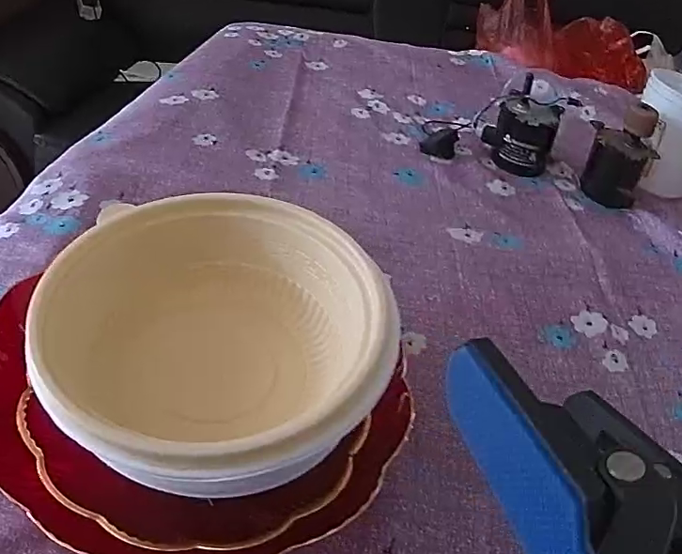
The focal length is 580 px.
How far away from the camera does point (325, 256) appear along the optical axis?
264 mm

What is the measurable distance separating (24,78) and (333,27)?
796mm

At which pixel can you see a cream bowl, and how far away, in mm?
(214, 343), 260 mm

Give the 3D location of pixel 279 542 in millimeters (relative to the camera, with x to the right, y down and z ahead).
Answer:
(-19, 105, 211)

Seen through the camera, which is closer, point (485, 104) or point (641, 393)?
point (641, 393)

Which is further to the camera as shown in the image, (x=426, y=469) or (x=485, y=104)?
(x=485, y=104)

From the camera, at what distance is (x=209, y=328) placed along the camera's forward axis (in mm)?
262

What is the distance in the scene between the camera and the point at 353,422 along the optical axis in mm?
197

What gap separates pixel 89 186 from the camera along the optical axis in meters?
0.391

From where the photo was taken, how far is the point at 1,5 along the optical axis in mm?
1180

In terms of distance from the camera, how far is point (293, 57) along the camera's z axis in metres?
0.662

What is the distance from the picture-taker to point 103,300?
0.798ft

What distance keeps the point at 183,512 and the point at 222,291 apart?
0.106m

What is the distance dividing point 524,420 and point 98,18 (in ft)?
5.334

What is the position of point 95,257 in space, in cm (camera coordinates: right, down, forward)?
(-10.9, -0.7, 24.2)

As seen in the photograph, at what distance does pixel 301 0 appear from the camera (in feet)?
4.658

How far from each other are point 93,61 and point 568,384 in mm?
1360

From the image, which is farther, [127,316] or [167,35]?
[167,35]
